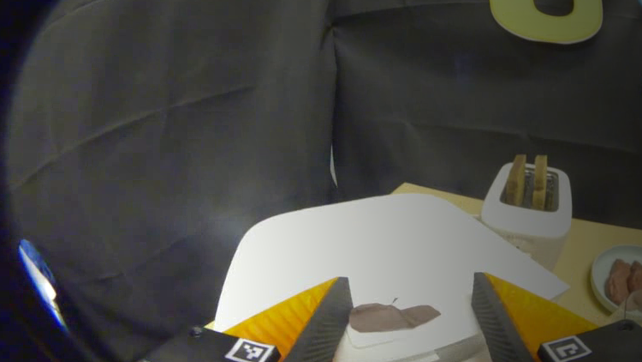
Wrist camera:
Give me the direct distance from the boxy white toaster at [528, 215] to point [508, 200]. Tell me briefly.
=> Around 5.5 centimeters, point to point.
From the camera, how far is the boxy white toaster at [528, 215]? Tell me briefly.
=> Maybe 28.4 centimeters.
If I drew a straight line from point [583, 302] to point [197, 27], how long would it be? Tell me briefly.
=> Roughly 111.8 centimeters in a straight line.
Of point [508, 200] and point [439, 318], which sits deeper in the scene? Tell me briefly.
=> The farther one is point [508, 200].
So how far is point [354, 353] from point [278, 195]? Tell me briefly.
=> Around 83.6 centimeters.
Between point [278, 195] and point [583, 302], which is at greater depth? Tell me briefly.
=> Point [278, 195] is more distant.
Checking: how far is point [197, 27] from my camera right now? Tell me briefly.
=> Maybe 60.3 centimeters.
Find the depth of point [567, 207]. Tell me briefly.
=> Close to 27.3 centimeters.
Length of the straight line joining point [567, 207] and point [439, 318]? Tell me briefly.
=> They're about 32.7 centimeters apart.
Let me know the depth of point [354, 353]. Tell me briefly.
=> Looks like 11.1 centimeters.
